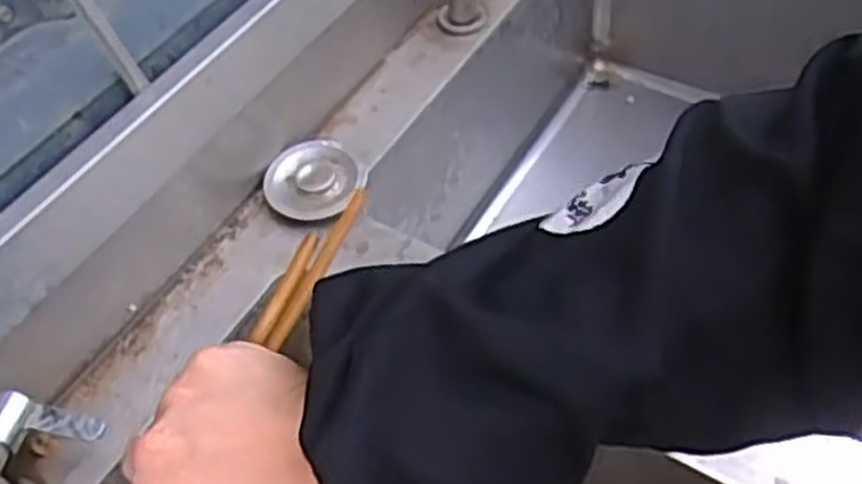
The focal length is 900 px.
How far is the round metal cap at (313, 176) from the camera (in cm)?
75.1
